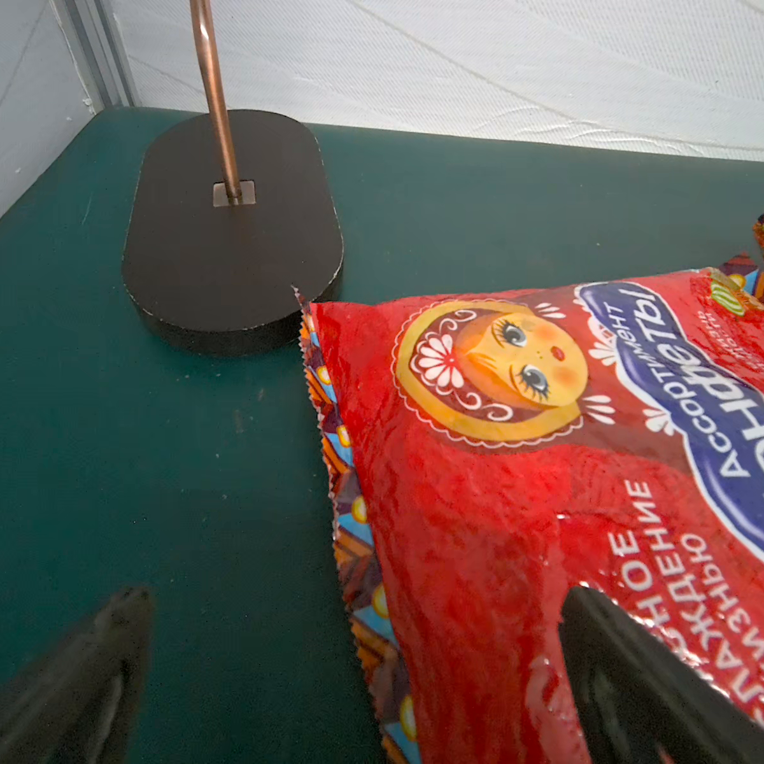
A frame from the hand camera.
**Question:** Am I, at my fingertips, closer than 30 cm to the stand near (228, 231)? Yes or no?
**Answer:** Yes

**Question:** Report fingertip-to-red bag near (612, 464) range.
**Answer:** 8.6 cm

